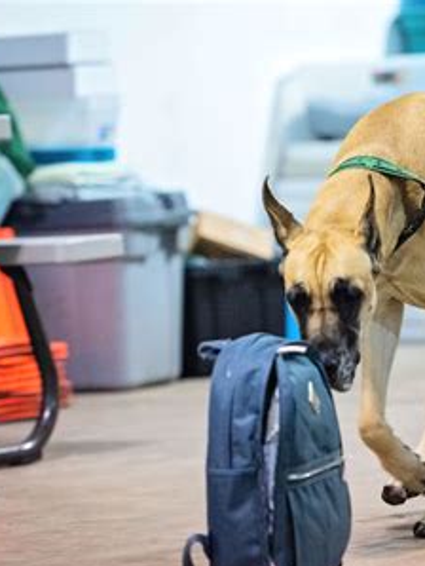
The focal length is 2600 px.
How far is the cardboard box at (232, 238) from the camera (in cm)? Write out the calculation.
Endpoints: (192, 228), (274, 250)
Real size ≈ 37.9 cm
Size in pixels = √((274 − 192)² + (250 − 228)²) = 85 px
Distance = focal length × real size ÷ size in pixels = 2600 × 37.9 ÷ 85 = 1159.3 cm
